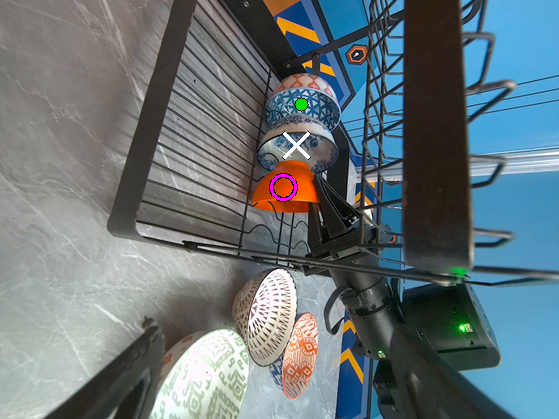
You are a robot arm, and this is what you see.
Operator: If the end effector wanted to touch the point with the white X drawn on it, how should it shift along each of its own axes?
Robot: right: 30 millimetres, then up: 7 millimetres, then forward: 283 millimetres
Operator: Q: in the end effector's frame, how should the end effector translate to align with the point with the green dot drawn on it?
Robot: right: 36 millimetres, then up: 58 millimetres
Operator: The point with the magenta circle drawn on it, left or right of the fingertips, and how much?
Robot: right: 8 millimetres
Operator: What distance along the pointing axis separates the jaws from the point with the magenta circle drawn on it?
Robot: 198 millimetres
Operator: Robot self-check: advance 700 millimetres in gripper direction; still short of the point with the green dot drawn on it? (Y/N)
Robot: N
